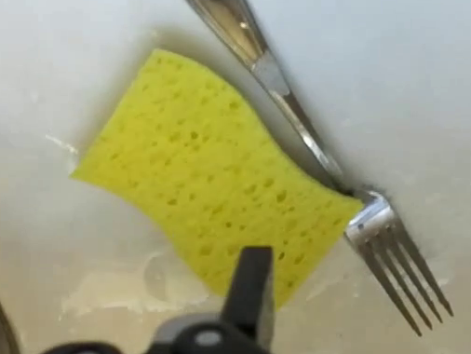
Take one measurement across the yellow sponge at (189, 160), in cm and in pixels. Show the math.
Real size ≈ 12.0 cm
Endpoints: (119, 104), (316, 264)
Size in pixels = √((316 − 119)² + (264 − 104)²) = 254 px
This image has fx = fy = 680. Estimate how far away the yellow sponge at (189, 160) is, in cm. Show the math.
Distance = focal length × real size / size in pixels = 680 × 12.0 / 254 = 32.1 cm
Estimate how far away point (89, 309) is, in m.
0.34
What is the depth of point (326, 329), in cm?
35.7
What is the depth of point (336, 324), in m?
0.36
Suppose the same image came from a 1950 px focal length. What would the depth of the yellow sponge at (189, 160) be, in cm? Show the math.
Distance = focal length × real size / size in pixels = 1950 × 12.0 / 254 = 92.1 cm
